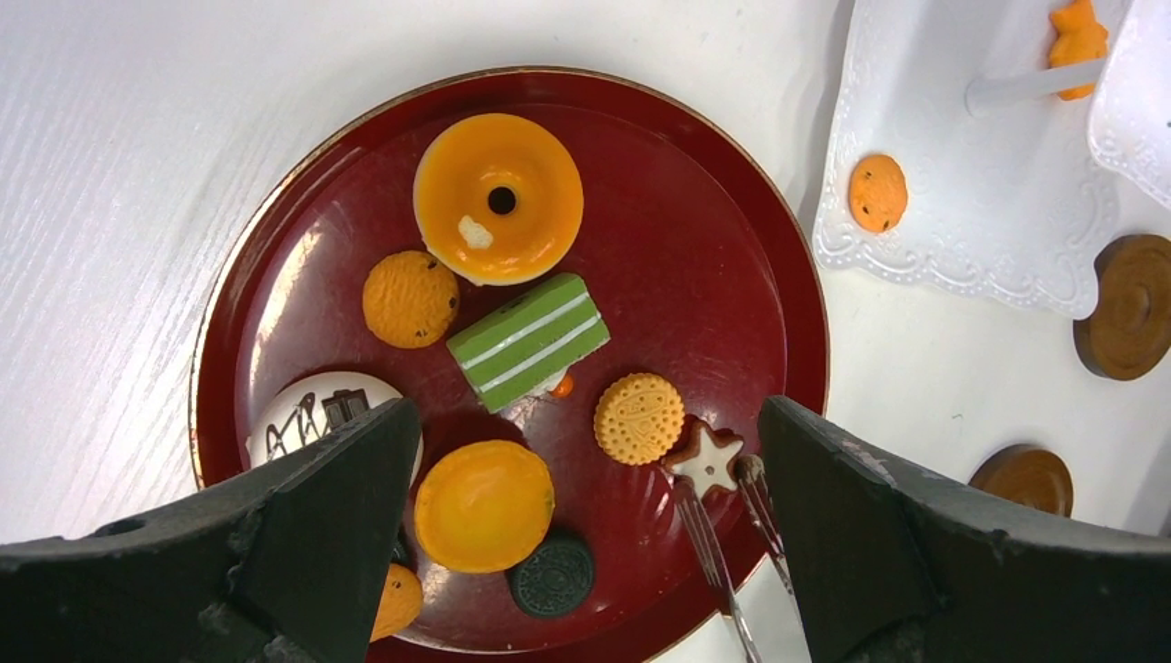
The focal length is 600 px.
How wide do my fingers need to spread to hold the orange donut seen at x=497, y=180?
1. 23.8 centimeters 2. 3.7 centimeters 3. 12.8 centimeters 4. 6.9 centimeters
4. 6.9 centimeters

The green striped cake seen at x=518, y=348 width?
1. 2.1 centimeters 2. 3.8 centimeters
2. 3.8 centimeters

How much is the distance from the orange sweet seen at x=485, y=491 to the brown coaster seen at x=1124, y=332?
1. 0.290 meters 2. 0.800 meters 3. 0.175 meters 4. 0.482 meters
4. 0.482 meters

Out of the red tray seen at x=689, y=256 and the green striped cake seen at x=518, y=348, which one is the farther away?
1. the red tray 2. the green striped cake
1. the red tray

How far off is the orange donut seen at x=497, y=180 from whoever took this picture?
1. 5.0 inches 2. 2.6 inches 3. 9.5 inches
3. 9.5 inches

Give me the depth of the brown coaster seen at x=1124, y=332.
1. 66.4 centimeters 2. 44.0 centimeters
2. 44.0 centimeters

